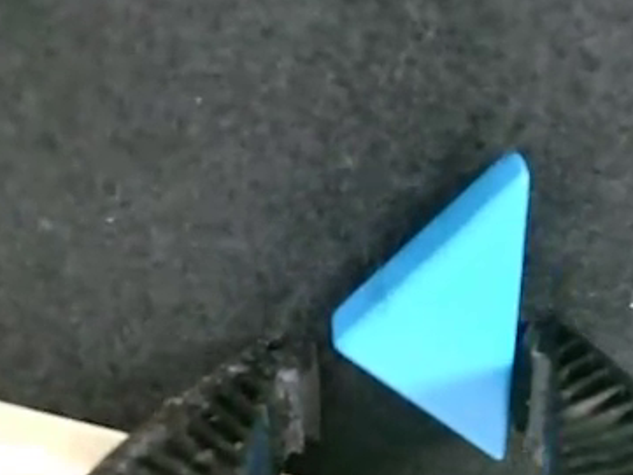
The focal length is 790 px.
* **the blue triangle at (442, 311) camera distance:** 12.2 centimetres
* **the spot at (523, 197) camera distance:** 11.4 centimetres
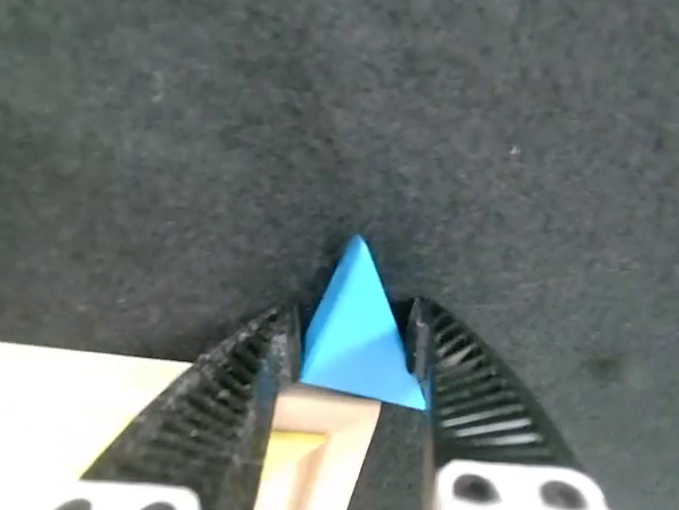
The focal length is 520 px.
* **the cloth at (489, 124) camera distance:** 11.6 centimetres
* **the pinched blue triangle at (358, 331) camera distance:** 12.2 centimetres
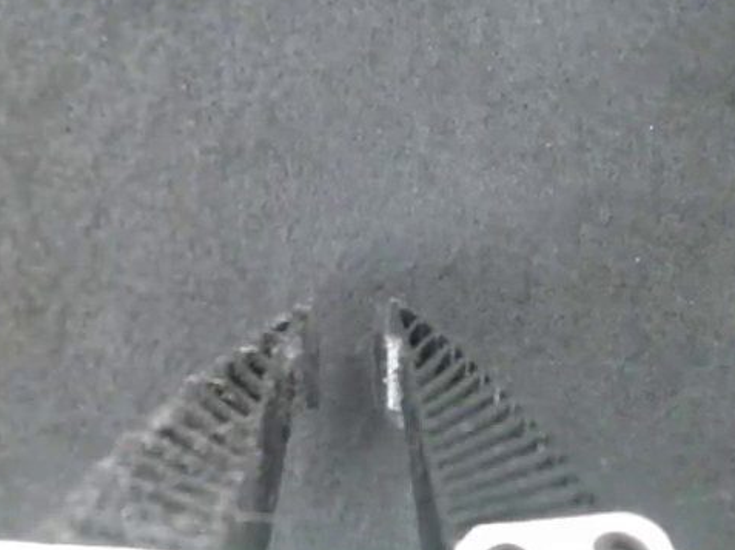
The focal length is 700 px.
* **the spot at (130, 322) camera distance:** 13.7 centimetres
* **the spot at (689, 473) camera distance:** 15.4 centimetres
